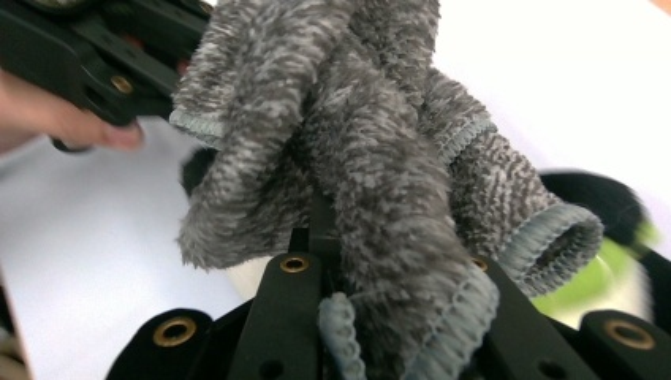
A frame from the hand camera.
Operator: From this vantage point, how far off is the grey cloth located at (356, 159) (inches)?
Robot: 3.2 inches
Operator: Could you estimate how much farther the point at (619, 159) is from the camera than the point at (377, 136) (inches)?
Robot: 5.4 inches
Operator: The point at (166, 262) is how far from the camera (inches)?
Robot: 9.4 inches
